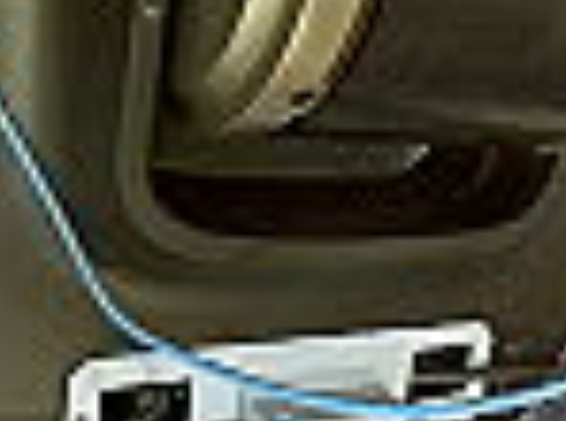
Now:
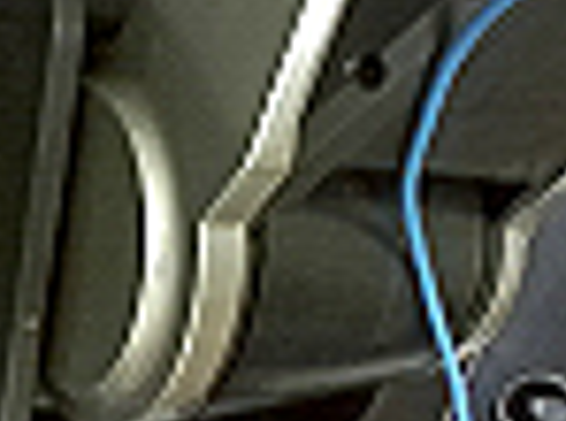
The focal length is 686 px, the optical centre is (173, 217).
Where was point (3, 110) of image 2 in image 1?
out of view
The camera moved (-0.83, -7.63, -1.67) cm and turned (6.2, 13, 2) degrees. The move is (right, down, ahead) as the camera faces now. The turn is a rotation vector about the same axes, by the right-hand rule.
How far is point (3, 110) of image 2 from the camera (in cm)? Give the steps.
Match in image 1: out of view, so can't triangulate
Depth by eye: about 21.6 cm
